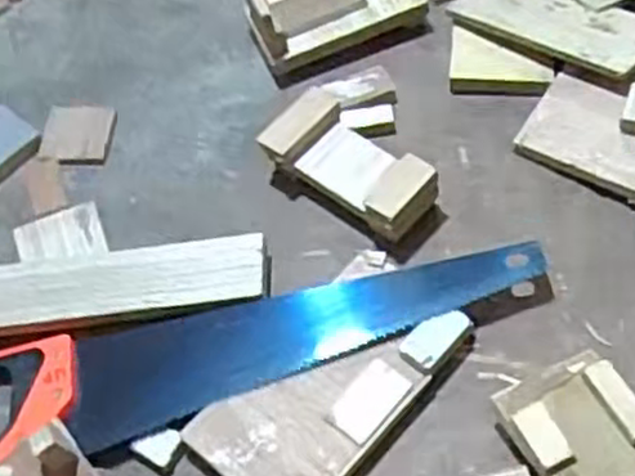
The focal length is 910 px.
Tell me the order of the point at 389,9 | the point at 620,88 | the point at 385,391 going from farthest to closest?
the point at 389,9 > the point at 620,88 > the point at 385,391

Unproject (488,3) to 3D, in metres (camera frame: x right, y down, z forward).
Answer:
(0.172, -0.236, 0.907)

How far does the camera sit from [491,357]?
2.362 feet

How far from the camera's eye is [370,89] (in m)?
0.878

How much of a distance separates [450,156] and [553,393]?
0.266 metres

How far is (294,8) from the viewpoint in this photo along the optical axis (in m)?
0.906

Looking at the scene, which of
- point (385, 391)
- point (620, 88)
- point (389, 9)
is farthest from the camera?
point (389, 9)

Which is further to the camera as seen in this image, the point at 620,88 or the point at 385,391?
the point at 620,88

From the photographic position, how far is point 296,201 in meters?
0.835

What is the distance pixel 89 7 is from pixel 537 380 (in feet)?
2.131

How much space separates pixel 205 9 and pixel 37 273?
0.365 m

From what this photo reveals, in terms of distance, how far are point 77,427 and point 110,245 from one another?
0.177m

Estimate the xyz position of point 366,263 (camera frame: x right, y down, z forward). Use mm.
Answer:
(42, 21, 765)

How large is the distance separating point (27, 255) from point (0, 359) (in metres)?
0.108

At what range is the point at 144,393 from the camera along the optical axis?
0.726 meters

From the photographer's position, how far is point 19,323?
2.579 ft

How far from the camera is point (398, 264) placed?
0.776 m

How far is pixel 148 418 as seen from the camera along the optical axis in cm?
71.8

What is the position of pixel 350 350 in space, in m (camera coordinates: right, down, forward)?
(0.027, 0.091, 0.726)

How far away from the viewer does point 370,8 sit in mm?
918

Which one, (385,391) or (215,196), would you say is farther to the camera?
(215,196)

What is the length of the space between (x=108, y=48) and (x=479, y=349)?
52.5cm

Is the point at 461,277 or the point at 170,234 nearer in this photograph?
the point at 461,277
